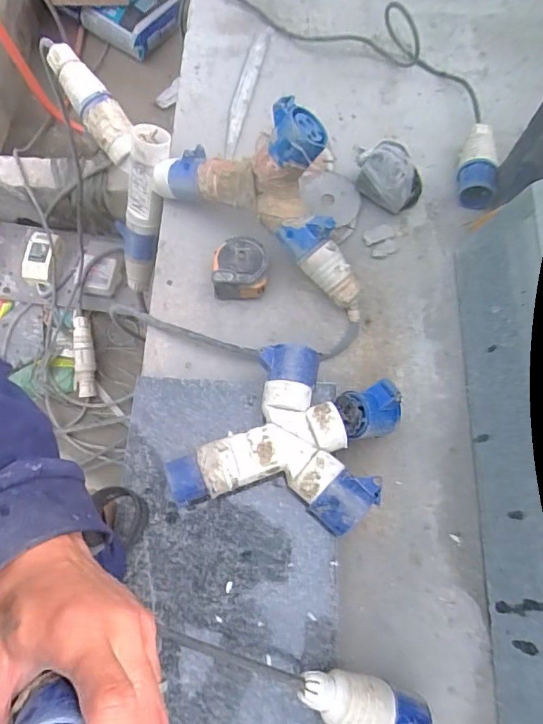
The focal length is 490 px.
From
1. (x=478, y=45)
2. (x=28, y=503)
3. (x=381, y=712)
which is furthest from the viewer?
(x=478, y=45)

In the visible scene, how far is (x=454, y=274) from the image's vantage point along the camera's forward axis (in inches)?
23.58

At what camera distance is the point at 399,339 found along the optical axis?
1.898 ft

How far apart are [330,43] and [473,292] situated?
0.435 metres

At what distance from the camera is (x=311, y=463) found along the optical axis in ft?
1.486

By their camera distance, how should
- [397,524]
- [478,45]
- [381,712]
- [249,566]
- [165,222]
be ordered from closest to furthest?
[381,712] < [249,566] < [397,524] < [165,222] < [478,45]

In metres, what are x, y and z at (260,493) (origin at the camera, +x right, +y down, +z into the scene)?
(-0.011, 0.134, 0.492)

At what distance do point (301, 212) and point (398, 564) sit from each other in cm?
39.0

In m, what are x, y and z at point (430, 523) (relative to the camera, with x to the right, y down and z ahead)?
(0.168, 0.171, 0.513)

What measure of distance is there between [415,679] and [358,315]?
14.65 inches

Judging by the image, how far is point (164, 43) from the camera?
1.524 metres

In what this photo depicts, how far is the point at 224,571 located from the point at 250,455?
114 mm

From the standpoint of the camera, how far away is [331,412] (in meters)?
0.467

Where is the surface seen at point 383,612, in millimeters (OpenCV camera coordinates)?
(110, 247, 477)

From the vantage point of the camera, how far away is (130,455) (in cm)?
50.1

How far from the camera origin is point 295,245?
0.551m

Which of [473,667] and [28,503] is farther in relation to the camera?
[473,667]

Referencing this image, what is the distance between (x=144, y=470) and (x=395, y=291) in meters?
0.359

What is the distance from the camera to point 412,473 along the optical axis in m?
0.529

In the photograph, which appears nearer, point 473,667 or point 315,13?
point 473,667

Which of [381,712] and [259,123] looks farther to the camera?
[259,123]

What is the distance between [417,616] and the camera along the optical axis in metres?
0.478

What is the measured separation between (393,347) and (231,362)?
0.192 meters
